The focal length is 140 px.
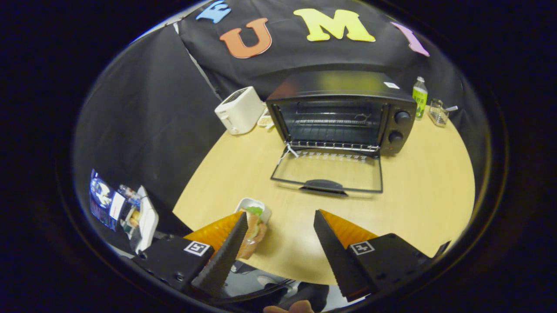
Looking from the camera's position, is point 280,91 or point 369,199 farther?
point 280,91

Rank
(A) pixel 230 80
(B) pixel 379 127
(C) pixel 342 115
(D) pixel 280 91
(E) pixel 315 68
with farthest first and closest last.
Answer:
1. (A) pixel 230 80
2. (E) pixel 315 68
3. (C) pixel 342 115
4. (D) pixel 280 91
5. (B) pixel 379 127

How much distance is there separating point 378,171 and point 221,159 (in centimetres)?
54.7

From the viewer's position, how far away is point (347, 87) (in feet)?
0.762

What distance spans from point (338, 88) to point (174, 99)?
883mm

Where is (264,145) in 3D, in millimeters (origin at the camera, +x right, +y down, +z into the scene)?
(-63, -51, 494)

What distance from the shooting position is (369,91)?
0.204 meters

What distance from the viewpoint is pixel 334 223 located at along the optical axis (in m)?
0.108

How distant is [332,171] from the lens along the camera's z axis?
0.336 metres

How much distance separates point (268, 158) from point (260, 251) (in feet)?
1.023

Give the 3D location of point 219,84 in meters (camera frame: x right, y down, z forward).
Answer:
(-0.422, -0.568, 0.749)

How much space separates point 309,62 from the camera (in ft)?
1.748

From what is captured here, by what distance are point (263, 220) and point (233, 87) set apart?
2.893ft

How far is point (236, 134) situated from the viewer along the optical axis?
0.631 m

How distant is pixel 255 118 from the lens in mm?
586

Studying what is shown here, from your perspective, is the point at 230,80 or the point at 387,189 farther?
the point at 230,80

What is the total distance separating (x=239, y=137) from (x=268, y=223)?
0.449 m

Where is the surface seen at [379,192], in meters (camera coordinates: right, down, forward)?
(0.201, 0.081, 0.232)

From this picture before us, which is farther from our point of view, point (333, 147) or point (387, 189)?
point (333, 147)

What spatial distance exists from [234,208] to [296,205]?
0.172m

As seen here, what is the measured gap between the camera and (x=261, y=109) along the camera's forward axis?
62.2cm

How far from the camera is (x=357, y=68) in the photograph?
0.474 meters

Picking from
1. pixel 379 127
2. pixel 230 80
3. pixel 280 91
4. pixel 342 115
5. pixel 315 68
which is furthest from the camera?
pixel 230 80
